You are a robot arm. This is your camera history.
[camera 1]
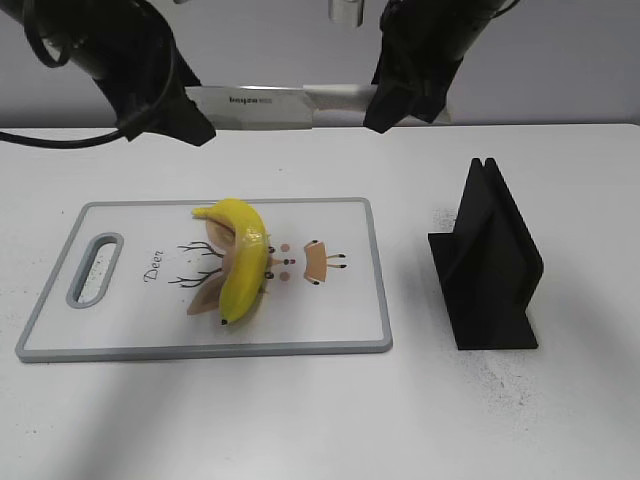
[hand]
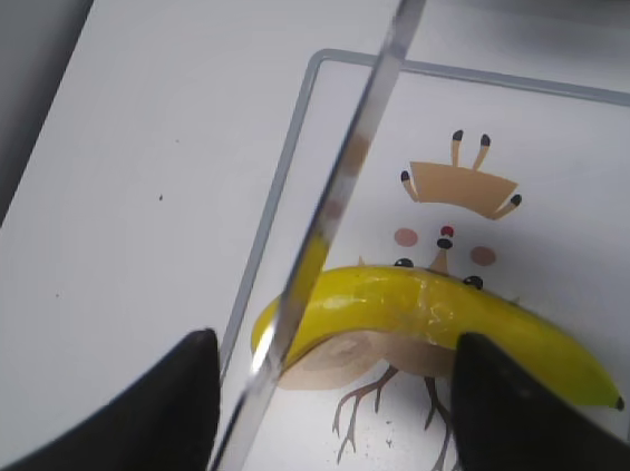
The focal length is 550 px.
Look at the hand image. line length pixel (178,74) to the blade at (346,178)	5.3 inches
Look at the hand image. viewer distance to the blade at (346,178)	12.1 inches
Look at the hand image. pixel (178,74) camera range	13.9 inches
